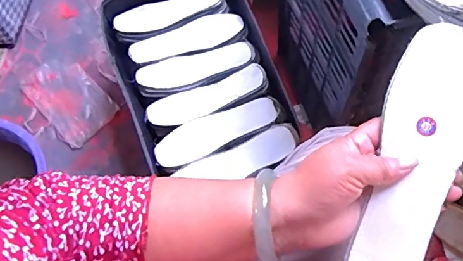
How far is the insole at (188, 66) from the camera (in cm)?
83.2
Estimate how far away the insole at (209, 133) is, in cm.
75.1
